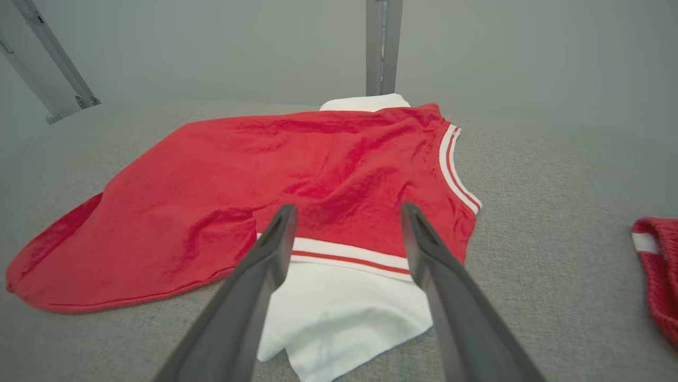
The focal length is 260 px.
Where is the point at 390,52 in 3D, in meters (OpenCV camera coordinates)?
(0.122, -0.325, 0.612)

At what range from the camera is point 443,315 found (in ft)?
0.22

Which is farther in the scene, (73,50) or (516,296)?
(73,50)

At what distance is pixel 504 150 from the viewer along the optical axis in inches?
12.31

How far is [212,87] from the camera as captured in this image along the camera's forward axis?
77.2 cm

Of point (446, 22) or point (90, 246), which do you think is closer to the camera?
point (90, 246)

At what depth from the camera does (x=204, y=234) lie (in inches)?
8.91

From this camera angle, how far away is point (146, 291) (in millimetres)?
203

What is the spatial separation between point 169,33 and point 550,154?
88.5 centimetres

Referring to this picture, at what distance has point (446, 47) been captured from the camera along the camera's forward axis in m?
0.58

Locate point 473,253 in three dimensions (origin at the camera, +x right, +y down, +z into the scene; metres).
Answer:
(0.111, 0.052, 0.214)

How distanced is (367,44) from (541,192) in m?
0.51

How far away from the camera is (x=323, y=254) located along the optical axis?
208mm

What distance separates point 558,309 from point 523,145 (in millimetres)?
212

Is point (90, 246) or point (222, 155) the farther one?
point (222, 155)

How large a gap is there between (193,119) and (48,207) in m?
0.21

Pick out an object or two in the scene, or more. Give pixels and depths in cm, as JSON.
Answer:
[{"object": "garment", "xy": [297, 158], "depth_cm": 30.2}]

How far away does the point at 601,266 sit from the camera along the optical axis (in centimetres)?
20.1
